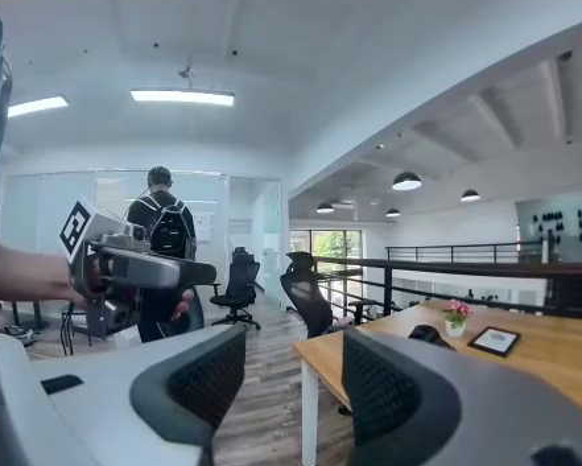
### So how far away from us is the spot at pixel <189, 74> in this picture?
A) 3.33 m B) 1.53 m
B)

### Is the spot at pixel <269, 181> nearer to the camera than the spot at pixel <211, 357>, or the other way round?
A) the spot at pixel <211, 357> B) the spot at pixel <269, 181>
A)

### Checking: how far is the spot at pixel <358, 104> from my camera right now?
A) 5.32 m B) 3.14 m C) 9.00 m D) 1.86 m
D)

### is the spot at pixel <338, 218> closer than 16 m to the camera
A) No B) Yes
B)

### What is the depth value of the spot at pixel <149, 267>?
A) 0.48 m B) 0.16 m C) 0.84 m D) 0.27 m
B)

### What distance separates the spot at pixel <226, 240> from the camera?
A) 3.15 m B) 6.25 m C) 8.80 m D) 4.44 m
A)

